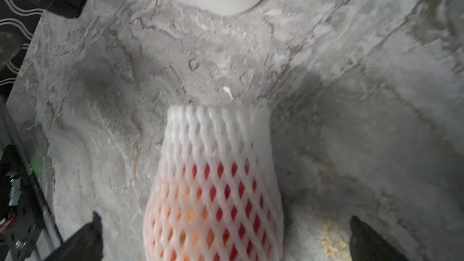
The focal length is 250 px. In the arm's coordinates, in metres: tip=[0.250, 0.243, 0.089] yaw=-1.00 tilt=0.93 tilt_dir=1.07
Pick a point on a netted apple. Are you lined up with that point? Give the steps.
Netted apple: pixel (214, 213)
Spot straight below the gripper: (279, 223)
Gap right in the image ≈ -0.022 m
Gap up in the image ≈ 0.005 m
Image right, in the arm's axes = (cos(yaw), sin(yaw)) = (cos(-1.00), sin(-1.00)) = (0.540, -0.841)
Image up, in the arm's axes = (-sin(yaw), cos(yaw)) = (0.841, 0.540)
Move = gap right × image right + gap up × image up = -0.022 × (0.540, -0.841) + 0.005 × (0.841, 0.540) = (-0.008, 0.021) m
New position = tip + move = (0.250, 0.243) + (-0.008, 0.021) = (0.242, 0.264) m
Distance to move = √((-0.008)² + 0.021²) = 0.022 m
Lined up (within 0.02 m)? 0.022 ≥ 0.02, so no
